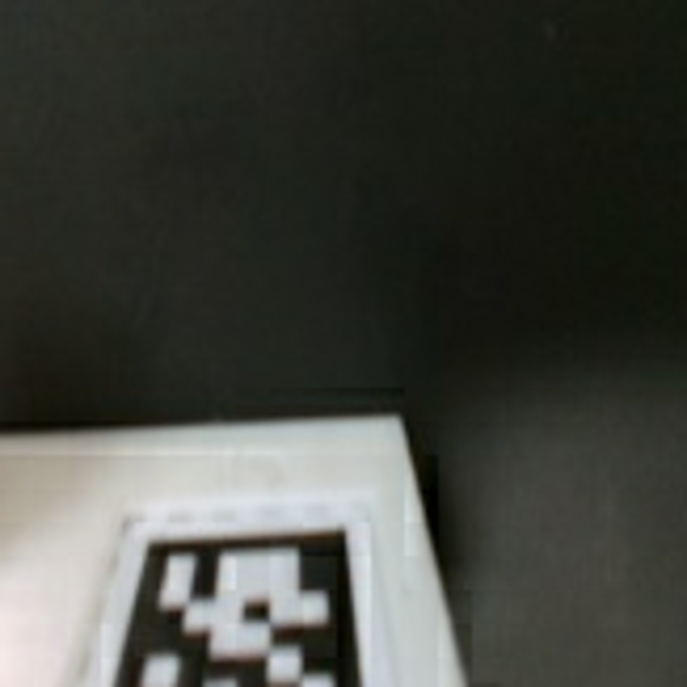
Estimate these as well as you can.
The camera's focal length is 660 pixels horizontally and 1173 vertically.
Prompt: Say the depth of the spot at pixel (339, 170). Measure in inches. Tell me briefly.
Response: It's roughly 3.2 inches from the lens.

Prompt: What's the range from the camera to the spot at pixel (398, 27) (inches)? Tell me briefly.
Response: Depth: 3.0 inches.

Prompt: How far is the spot at pixel (575, 461) from me, looking through this camera (inches)? Tell me briefly.
Response: Looks like 3.5 inches.

Prompt: 8 inches — is the spot at pixel (6, 427) closer than that to the camera?
Response: Yes

Prompt: Compute the norm of the vector from the spot at pixel (398, 27) to the spot at pixel (651, 141). Measure in inches. Tell me briefly.
Response: approx 1.2 inches

Prompt: Work out how far the spot at pixel (655, 271) is from the camera's viewpoint. Measure in inches. Tell me briefly.
Response: Roughly 3.4 inches.

